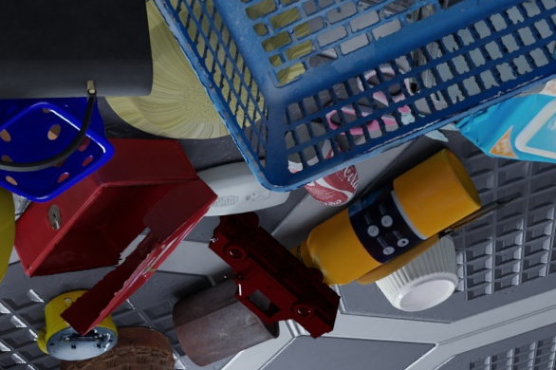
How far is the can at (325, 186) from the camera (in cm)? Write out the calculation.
Edges: (289, 170), (358, 178)
True size parallel to the image plane ≈ 6.9 cm
Size in pixels = √((358 − 289)² + (178 − 170)²) = 69 px
Focal length ≈ 870 px
Distance = focal length × true size ÷ size in pixels = 870 × 6.9 ÷ 69 = 87.0 cm
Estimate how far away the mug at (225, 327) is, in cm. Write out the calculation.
Edges: (189, 359), (276, 323)
True size parallel to the image plane ≈ 11.6 cm
Size in pixels = √((276 − 189)² + (359 − 323)²) = 94 px
Distance = focal length × true size ÷ size in pixels = 870 × 11.6 ÷ 94 = 107.4 cm
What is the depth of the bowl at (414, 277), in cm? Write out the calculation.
Edges: (381, 293), (454, 244)
True size parallel to the image plane ≈ 11.3 cm
Size in pixels = √((454 − 381)² + (293 − 244)²) = 88 px
Distance = focal length × true size ÷ size in pixels = 870 × 11.3 ÷ 88 = 111.7 cm
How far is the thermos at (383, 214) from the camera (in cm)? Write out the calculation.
Edges: (308, 266), (466, 169)
True size parallel to the image plane ≈ 21.0 cm
Size in pixels = √((466 − 308)² + (266 − 169)²) = 185 px
Distance = focal length × true size ÷ size in pixels = 870 × 21.0 ÷ 185 = 98.8 cm
